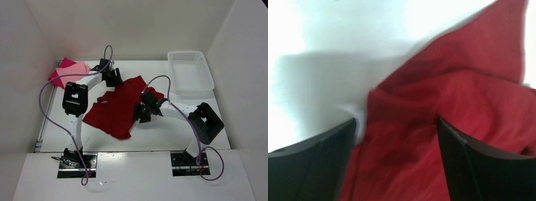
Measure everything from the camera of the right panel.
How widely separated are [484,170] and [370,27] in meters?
0.119

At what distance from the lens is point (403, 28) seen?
0.137m

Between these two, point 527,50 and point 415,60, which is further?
point 527,50

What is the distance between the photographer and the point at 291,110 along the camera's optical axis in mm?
123

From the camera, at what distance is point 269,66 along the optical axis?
0.107 meters

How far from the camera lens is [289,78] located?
0.376 ft

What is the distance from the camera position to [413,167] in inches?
6.26

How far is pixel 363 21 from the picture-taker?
12.2 cm

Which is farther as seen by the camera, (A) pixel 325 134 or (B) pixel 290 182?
(A) pixel 325 134

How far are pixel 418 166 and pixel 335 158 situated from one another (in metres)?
0.086

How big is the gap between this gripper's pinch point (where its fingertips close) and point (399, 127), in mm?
9

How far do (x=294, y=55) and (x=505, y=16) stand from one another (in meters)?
0.206

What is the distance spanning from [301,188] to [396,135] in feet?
0.298

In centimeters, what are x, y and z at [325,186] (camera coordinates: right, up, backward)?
(-4.3, -4.8, -9.2)

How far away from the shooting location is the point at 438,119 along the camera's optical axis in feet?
0.496

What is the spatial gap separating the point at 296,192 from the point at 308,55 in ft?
0.285

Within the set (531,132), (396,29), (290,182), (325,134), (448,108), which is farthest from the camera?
(531,132)

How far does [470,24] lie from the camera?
160mm

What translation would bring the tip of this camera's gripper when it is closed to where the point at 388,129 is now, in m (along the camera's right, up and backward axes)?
(-0.006, -0.008, -0.001)

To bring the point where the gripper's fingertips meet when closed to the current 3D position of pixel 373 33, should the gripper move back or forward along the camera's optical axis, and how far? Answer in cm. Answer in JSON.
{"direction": "back", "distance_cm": 2.1}

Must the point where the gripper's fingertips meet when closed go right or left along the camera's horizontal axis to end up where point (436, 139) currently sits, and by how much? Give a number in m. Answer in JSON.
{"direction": "right", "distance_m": 0.040}

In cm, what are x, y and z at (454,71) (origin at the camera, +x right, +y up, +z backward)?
(5.0, 2.9, -15.6)

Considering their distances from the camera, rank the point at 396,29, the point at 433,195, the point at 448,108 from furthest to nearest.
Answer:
1. the point at 433,195
2. the point at 448,108
3. the point at 396,29

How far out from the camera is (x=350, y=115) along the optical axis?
0.146 meters

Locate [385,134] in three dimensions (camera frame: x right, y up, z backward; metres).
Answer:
(-0.015, -0.029, -0.151)

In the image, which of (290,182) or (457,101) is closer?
(290,182)

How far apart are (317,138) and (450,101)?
11.7 cm
